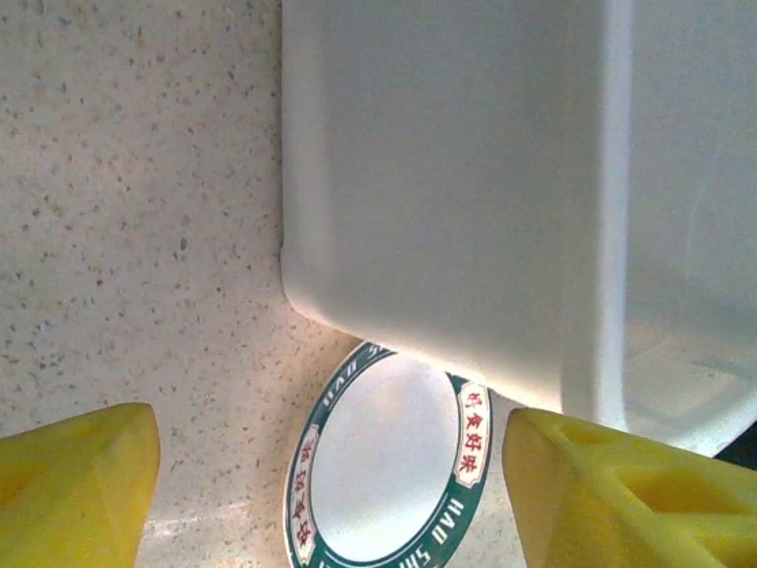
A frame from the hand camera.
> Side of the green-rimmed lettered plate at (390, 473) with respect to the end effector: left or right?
right
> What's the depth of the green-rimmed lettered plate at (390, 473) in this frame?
about 13.4 inches
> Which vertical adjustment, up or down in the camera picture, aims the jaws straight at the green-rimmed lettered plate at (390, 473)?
down
